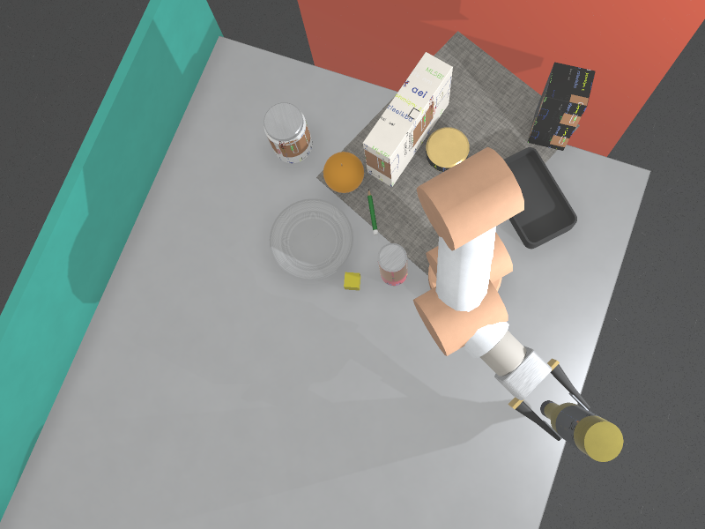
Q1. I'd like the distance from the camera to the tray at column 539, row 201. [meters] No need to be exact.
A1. 1.4

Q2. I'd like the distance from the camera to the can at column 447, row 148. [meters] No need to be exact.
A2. 1.4

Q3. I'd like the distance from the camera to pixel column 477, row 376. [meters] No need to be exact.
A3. 1.4

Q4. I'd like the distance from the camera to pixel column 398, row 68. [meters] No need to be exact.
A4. 2.2

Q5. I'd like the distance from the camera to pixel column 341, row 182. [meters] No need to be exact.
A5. 1.4

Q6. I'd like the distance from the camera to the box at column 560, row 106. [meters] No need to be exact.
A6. 1.3

